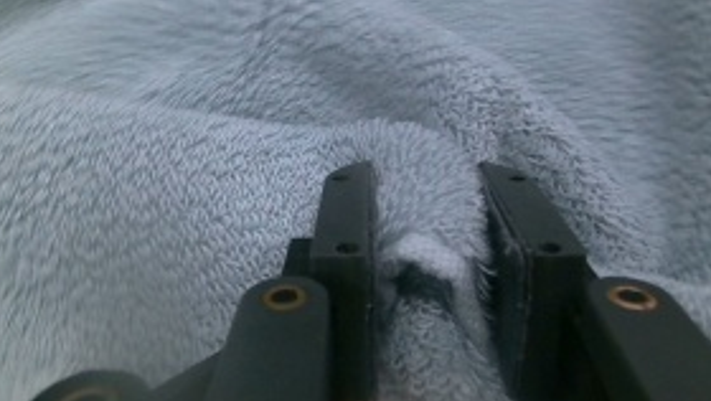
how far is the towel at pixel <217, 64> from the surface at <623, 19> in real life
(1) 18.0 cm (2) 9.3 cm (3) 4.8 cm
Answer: (2)
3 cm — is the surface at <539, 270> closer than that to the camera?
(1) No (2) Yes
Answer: (1)
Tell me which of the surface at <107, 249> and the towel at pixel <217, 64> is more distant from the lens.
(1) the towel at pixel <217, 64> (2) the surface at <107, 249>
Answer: (1)
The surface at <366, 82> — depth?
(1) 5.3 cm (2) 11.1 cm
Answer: (2)
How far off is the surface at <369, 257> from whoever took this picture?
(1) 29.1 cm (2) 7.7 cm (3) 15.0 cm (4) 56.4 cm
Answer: (2)
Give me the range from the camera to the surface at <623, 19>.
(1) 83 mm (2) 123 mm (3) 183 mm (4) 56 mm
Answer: (2)
